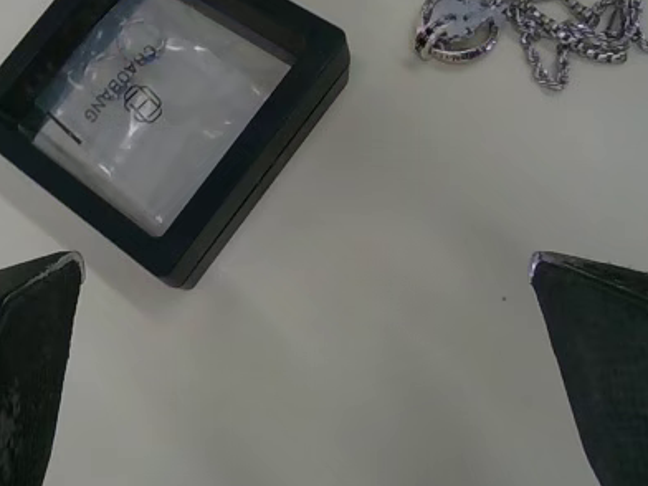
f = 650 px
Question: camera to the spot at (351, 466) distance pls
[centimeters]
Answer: 14.3cm

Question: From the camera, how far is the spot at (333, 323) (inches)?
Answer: 6.2in

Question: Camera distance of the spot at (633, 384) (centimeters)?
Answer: 8.1cm

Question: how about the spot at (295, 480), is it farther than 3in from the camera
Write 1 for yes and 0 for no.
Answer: 1

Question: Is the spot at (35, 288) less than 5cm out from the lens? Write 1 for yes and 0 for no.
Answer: 0

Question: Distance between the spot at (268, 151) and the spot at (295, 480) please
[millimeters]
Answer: 74mm

